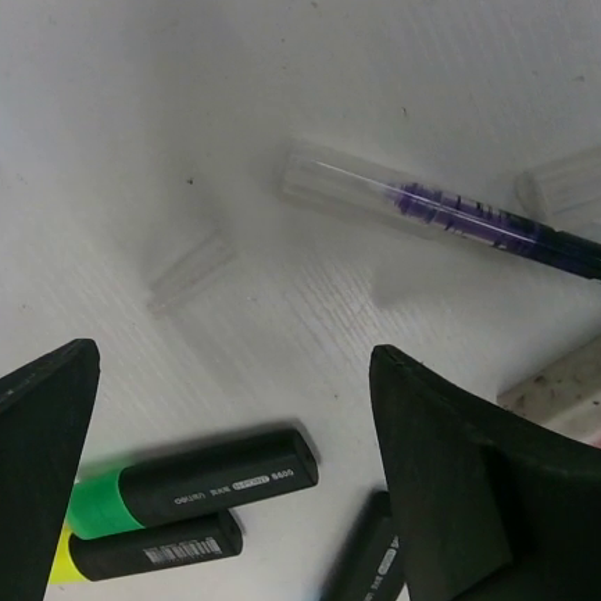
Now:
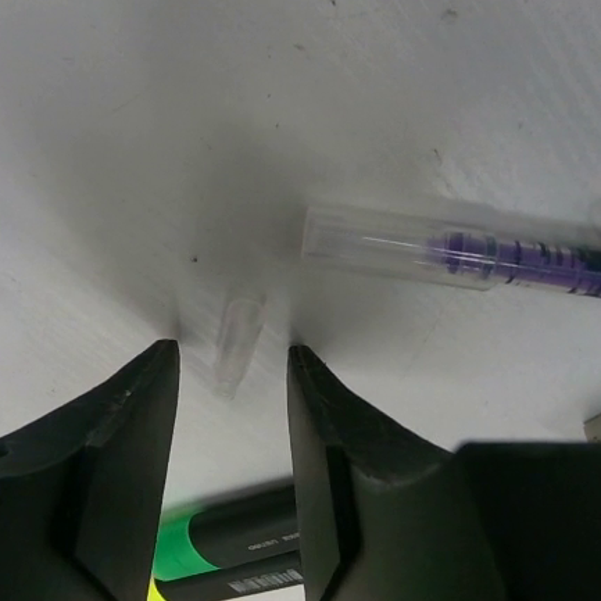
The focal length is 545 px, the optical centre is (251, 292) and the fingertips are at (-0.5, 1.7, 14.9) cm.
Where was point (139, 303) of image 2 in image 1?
[128, 221]
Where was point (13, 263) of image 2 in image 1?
[25, 161]
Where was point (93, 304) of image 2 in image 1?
[87, 216]
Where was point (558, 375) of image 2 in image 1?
[480, 342]
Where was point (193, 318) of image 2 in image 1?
[175, 242]
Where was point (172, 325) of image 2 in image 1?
[153, 246]
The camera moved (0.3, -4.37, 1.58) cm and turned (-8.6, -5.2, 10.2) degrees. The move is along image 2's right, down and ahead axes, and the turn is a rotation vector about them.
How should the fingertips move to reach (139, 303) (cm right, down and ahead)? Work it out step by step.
In image 1: (128, 221)
Lens distortion: small
Corrected for the turn = (128, 221) rotated by (8.6, 5.2, -10.2) degrees = (158, 157)
Parallax in y = 157 − 303 = -146 px
Pixels from centre = 157 − 292 = -135 px
Depth = (focal length × move down − pixels from centre × move ahead) ÷ parallax = (545 × (-4.37) − (-135) × 1.58) ÷ (-146) = (-2381.65 − (-213.3)) ÷ (-146) = -2168.35 ÷ (-146) = 14.9 cm
Right of the camera = (x − centre x) × depth ÷ focal length = (139 − 251) × 14.9 ÷ 545 = -3.1 cm
Down from the camera = (y − centre y) × depth ÷ focal length = (303 − 292) × 14.9 ÷ 545 = 0.3 cm
Offset = (right, down, depth) − fingertips = (-3.1, 0.3, 14.9) − (-0.5, 1.7, 14.9) = (-2.6, -1.4, 0.0) cm
Between the fingers? maybe
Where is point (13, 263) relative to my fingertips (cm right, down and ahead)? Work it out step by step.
In image 1: (25, 161)
Lens distortion: small
Corrected for the turn = (25, 161) rotated by (8.6, 5.2, -10.2) degrees = (46, 116)
Parallax in y = 116 − 263 = -147 px
Pixels from centre = 116 − 292 = -176 px
Depth = (focal length × move down − pixels from centre × move ahead) ÷ parallax = (545 × (-4.37) − (-176) × 1.58) ÷ (-147) = (-2381.65 − (-278.08)) ÷ (-147) = -2103.57 ÷ (-147) = 14.3 cm
Right of the camera = (x − centre x) × depth ÷ focal length = (13 − 251) × 14.3 ÷ 545 = -6.2 cm
Down from the camera = (y − centre y) × depth ÷ focal length = (263 − 292) × 14.3 ÷ 545 = -0.8 cm
Offset = (right, down, depth) − fingertips = (-6.2, -0.8, 14.3) − (-0.5, 1.7, 14.9) = (-5.7, -2.5, -0.6) cm
Between the fingers? no
